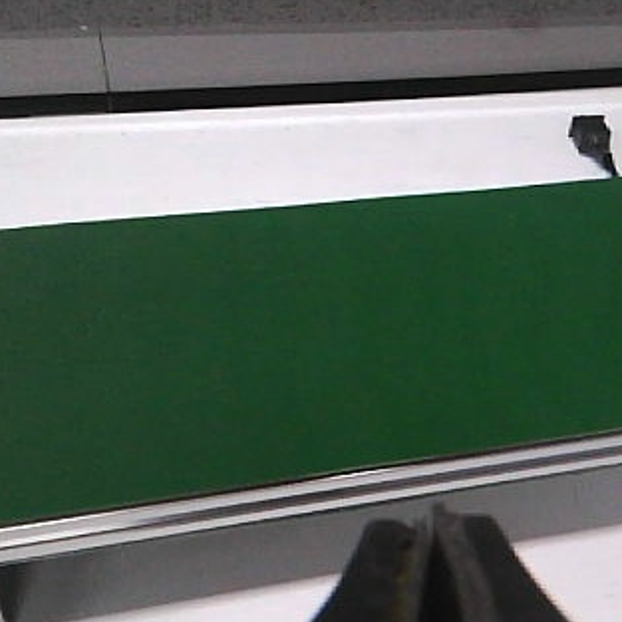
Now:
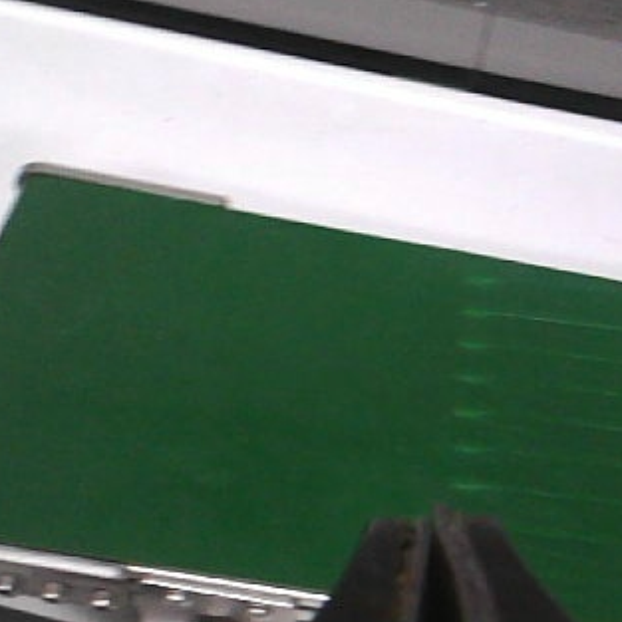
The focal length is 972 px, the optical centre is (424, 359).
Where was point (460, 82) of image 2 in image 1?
[95, 106]
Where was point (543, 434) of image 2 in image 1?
[197, 342]
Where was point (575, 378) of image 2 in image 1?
[218, 293]
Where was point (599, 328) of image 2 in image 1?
[232, 250]
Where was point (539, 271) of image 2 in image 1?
[170, 219]
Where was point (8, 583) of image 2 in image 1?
out of view
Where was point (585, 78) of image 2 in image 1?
[206, 75]
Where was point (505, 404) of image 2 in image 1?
[159, 328]
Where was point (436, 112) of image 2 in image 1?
[78, 135]
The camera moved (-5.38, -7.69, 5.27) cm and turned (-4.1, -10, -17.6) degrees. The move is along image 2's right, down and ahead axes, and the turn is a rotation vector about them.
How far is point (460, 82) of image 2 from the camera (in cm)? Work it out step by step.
Match in image 1: (95, 106)
Lens distortion: small
Corrected for the turn = (95, 106) rotated by (4.1, 10, 17.6) degrees = (367, -20)
Parallax in y = -20 − 82 = -102 px
Pixels from centre = -20 − 359 = -379 px
Depth = (focal length × move down − pixels from centre × move ahead) / parallax = (972 × (-7.69) − (-379) × 5.27) / (-102) = (-7474.68 − (-1997.33)) / (-102) = -5477.35 / (-102) = 53.7 cm
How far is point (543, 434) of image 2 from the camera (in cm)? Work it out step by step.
Match in image 1: (197, 342)
Lens distortion: small
Corrected for the turn = (197, 342) rotated by (4.1, 10, 17.6) degrees = (393, 233)
Parallax in y = 233 − 434 = -201 px
Pixels from centre = 233 − 359 = -126 px
Depth = (focal length × move down − pixels from centre × move ahead) / parallax = (972 × (-7.69) − (-126) × 5.27) / (-201) = (-7474.68 − (-664.02)) / (-201) = -6810.66 / (-201) = 33.9 cm
